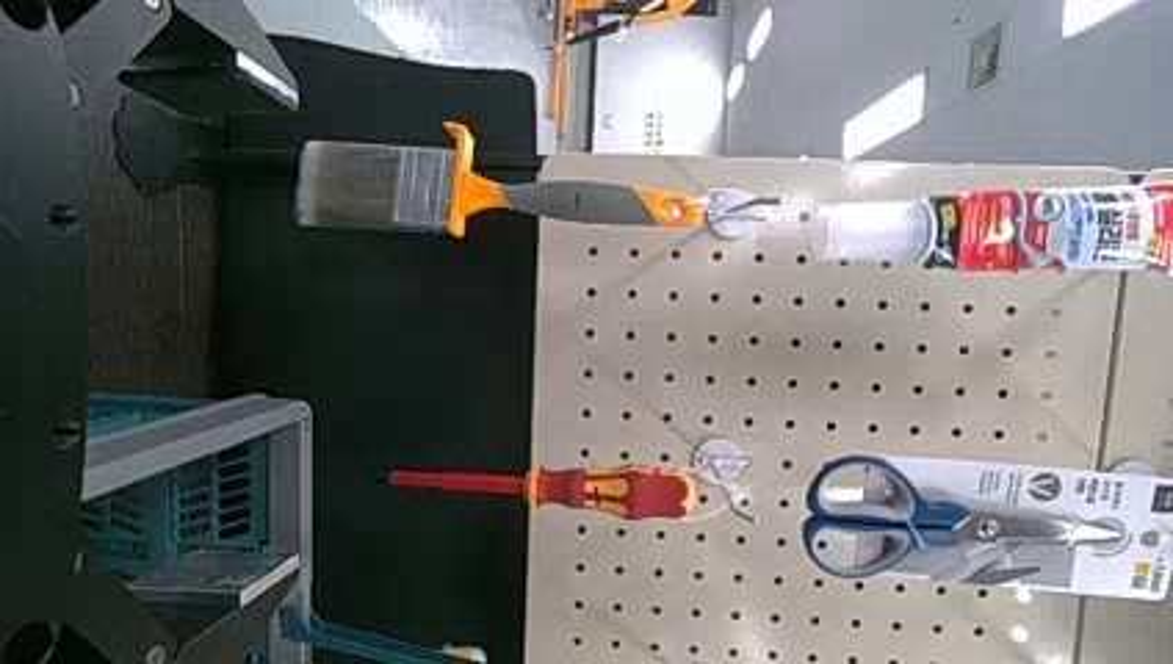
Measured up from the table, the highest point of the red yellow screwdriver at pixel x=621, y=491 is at 10.6 centimetres.
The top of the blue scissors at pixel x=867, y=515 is 11.4 centimetres above the table.
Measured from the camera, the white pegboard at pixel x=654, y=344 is 42.8 centimetres away.
